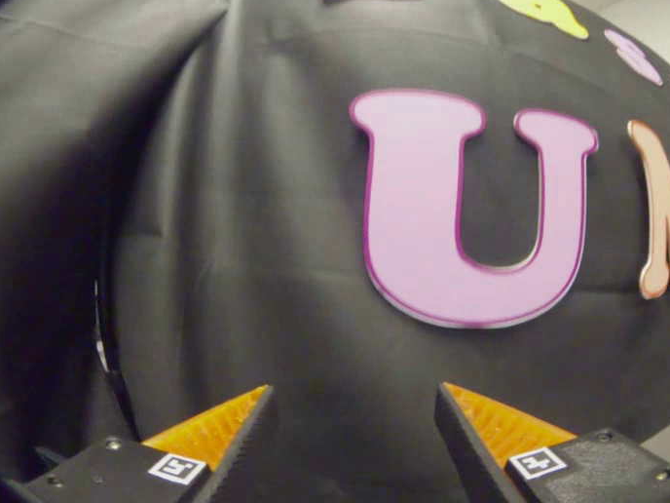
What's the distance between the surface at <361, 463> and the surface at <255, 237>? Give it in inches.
12.4 inches.

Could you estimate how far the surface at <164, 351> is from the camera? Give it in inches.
11.7 inches.

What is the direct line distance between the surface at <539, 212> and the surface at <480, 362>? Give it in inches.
8.0 inches.

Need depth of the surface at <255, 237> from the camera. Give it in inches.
12.6 inches.

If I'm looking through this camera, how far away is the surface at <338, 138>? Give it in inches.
12.8 inches.

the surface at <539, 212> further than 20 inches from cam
No.

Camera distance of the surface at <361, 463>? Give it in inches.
11.4 inches.

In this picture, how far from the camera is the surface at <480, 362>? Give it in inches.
11.8 inches.

